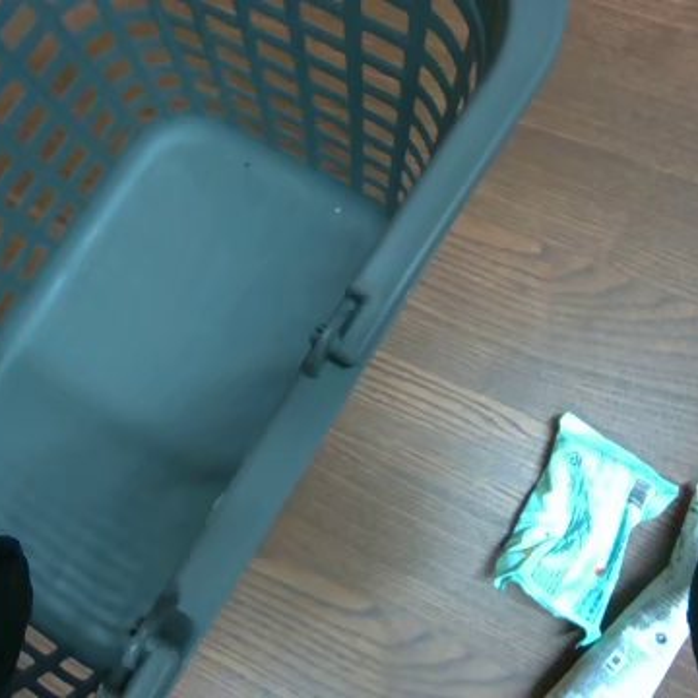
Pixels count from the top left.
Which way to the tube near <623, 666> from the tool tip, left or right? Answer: right
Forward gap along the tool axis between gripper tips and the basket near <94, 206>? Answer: 0.397 m
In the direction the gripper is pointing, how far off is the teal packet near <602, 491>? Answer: 0.252 m
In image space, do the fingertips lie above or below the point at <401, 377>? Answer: below
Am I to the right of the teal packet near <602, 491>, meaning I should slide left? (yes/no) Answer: no
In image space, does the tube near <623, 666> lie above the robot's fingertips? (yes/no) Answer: no
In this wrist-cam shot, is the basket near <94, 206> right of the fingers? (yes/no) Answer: no
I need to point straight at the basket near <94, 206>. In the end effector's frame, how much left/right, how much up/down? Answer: left: 0.190 m; down: 0.037 m
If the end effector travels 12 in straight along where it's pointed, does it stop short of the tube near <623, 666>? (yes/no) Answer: no
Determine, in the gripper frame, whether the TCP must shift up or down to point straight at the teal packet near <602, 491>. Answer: down
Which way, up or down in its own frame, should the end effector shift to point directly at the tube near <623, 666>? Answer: down
